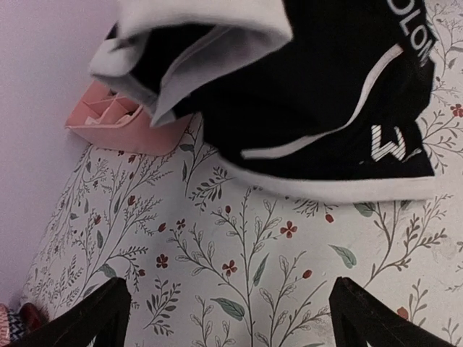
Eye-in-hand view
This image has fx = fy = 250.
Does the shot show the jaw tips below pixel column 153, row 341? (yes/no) No.
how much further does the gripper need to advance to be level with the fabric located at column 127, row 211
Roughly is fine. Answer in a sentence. Ignoring sideways offset, the fabric located at column 127, row 211 is ahead of the fingertips along the gripper's pointing direction by 19 cm.
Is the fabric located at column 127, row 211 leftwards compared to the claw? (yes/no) Yes.
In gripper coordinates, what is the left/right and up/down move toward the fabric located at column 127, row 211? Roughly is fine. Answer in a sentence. The alignment correction needed for the fabric located at column 127, row 211 in the gripper frame is 13 cm to the left and 9 cm down.
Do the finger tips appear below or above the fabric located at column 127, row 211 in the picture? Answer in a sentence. In the picture, the finger tips are below the fabric located at column 127, row 211.
